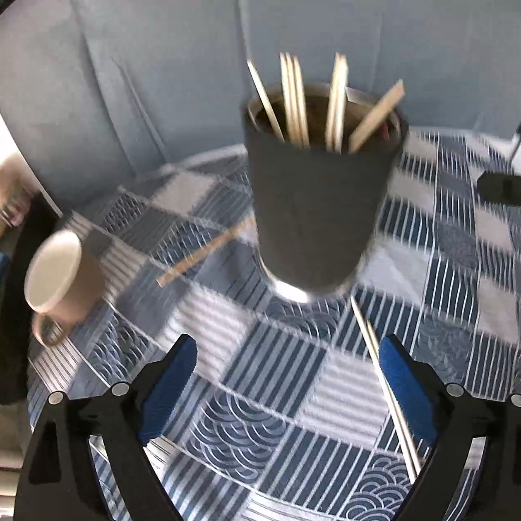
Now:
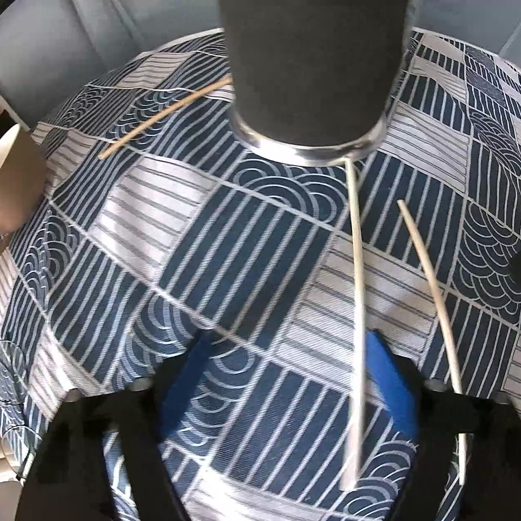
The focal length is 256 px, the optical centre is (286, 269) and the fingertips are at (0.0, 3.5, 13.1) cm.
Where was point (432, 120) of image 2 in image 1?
[401, 247]
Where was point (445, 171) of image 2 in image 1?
[407, 292]
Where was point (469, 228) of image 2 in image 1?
[423, 330]
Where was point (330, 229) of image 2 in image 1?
[327, 346]
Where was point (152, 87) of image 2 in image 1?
[186, 213]
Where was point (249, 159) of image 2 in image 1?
[275, 301]
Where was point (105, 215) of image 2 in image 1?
[171, 331]
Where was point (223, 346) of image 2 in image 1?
[266, 418]
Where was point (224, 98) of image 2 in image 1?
[249, 241]
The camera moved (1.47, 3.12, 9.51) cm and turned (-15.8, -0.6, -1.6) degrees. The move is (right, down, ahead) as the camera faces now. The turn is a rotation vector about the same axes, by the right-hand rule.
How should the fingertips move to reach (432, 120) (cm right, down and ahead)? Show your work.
Same point in image 1: (401, 247)
Lens distortion: too large to triangulate
Depth by eye ≈ 16.8 cm
Right of the camera ≈ 12.8 cm
Down from the camera ≈ -13.0 cm
From the fingertips = (right, down, depth) - fingertips = (12.8, -13.0, 16.8) - (0.0, 3.5, 13.1) = (12.8, -16.5, 3.7) cm
Between the fingers? no
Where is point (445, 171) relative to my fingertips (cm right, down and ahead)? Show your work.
Same point in image 1: (407, 292)
Lens distortion: too large to triangulate
Depth by eye ≈ 15.2 cm
Right of the camera ≈ 11.8 cm
Down from the camera ≈ -7.2 cm
From the fingertips = (right, down, depth) - fingertips = (11.8, -7.2, 15.2) - (0.0, 3.5, 13.1) = (11.8, -10.7, 2.1) cm
Between the fingers? no
